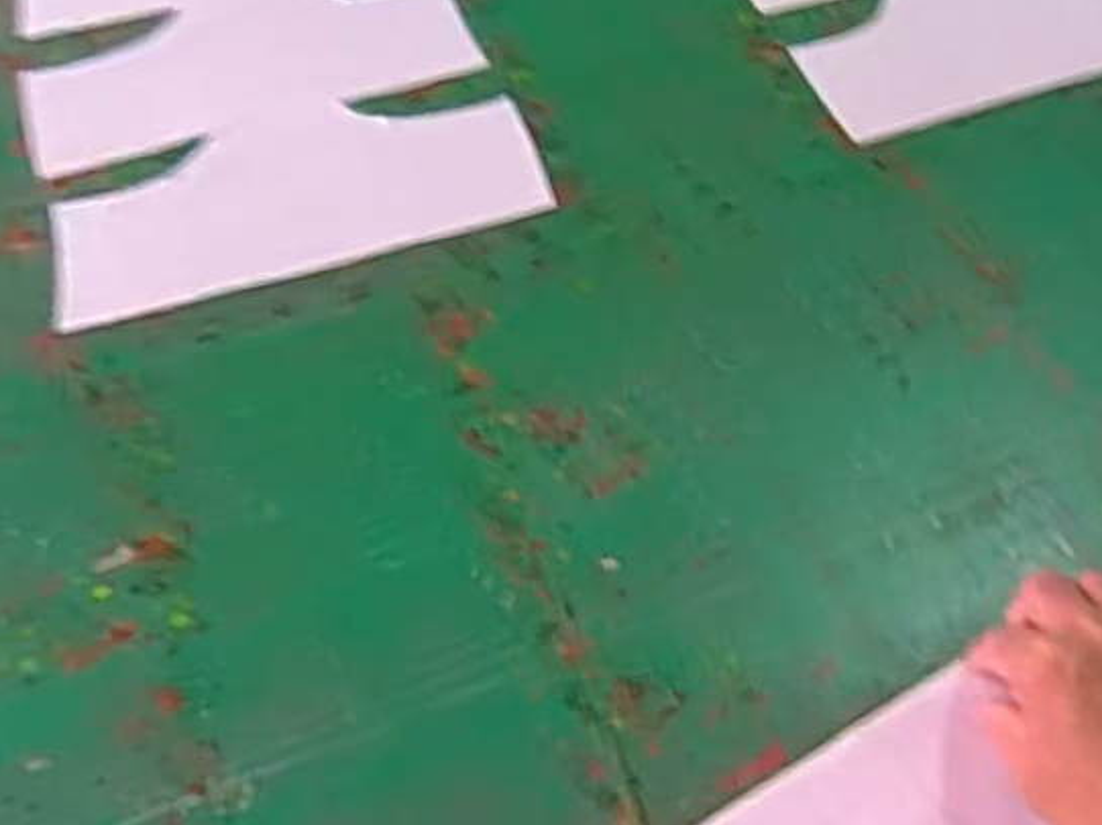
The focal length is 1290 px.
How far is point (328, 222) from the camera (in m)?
0.859
